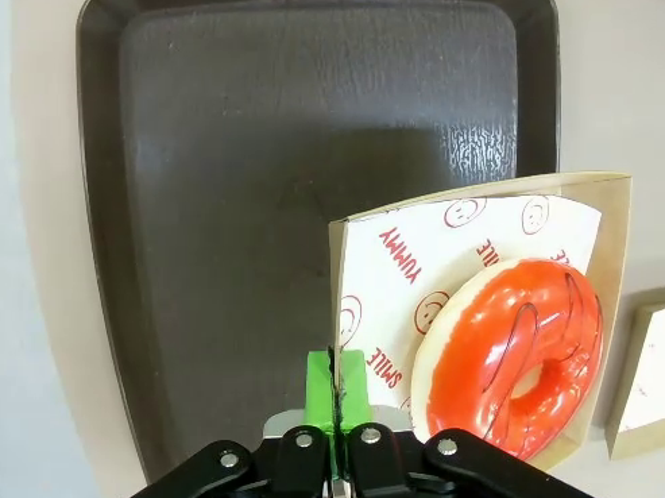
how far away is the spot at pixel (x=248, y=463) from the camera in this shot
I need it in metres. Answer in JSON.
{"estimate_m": 0.098}
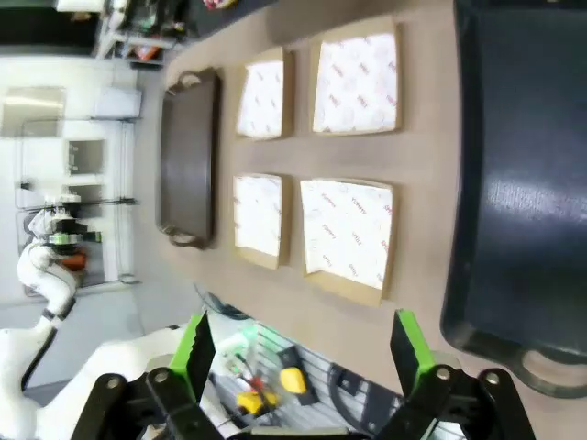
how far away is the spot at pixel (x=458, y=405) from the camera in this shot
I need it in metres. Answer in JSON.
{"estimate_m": 0.095}
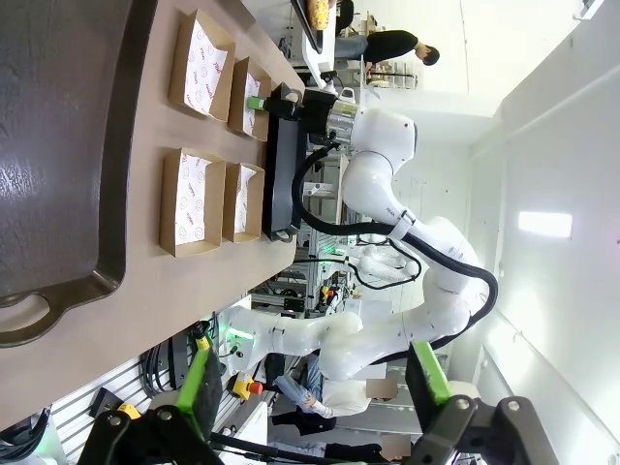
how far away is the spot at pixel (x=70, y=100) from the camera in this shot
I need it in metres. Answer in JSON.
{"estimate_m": 0.258}
